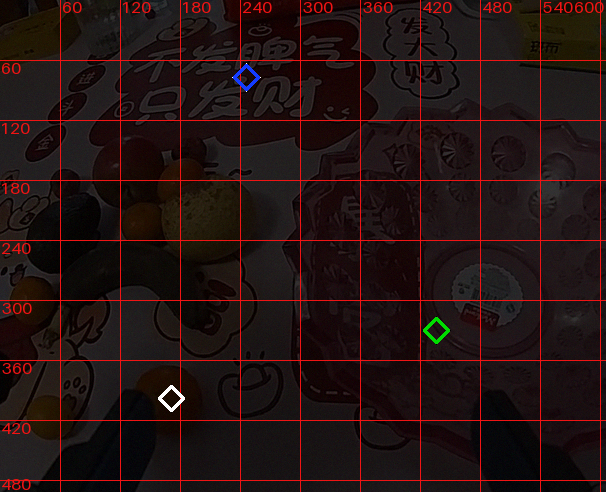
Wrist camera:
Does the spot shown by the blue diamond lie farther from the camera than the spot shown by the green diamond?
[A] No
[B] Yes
B
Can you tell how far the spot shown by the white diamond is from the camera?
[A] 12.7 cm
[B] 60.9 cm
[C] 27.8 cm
C
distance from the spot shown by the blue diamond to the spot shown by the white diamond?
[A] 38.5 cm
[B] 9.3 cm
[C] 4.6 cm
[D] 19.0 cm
A
